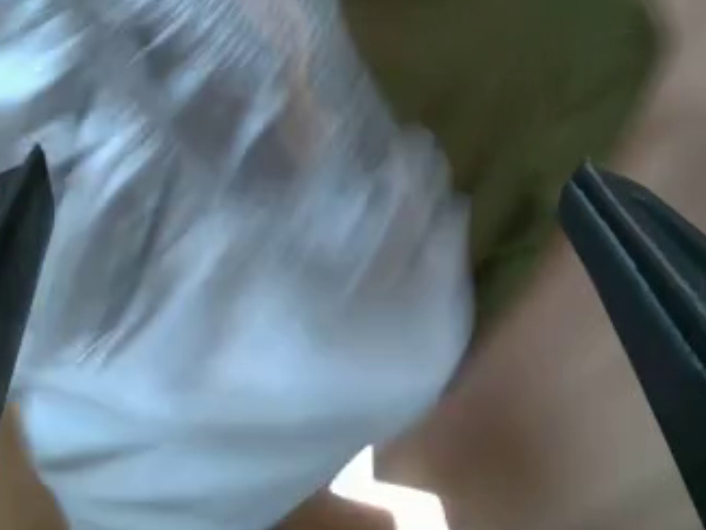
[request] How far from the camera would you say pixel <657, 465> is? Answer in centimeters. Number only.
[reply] 86.4
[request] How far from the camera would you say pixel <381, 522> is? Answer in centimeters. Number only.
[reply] 117.4
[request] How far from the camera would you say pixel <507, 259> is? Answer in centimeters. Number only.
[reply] 84.4
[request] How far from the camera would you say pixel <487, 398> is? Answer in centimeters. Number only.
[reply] 98.5
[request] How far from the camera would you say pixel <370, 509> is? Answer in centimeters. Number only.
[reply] 118.0
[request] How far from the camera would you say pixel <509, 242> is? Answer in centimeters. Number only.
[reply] 82.8
